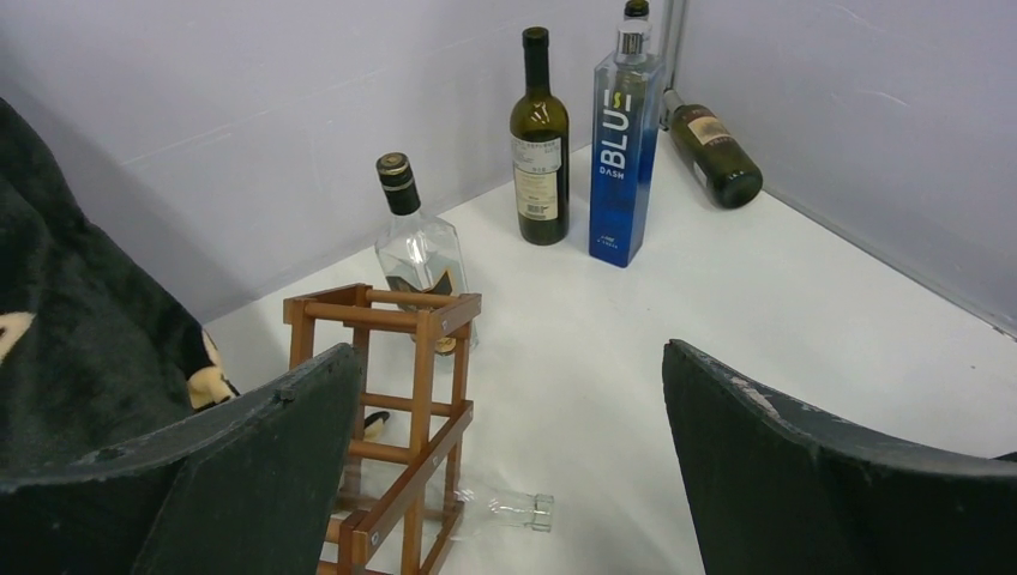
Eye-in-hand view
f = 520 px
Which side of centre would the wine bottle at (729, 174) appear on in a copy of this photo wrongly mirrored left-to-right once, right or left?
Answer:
left
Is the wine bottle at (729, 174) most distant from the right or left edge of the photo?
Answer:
left
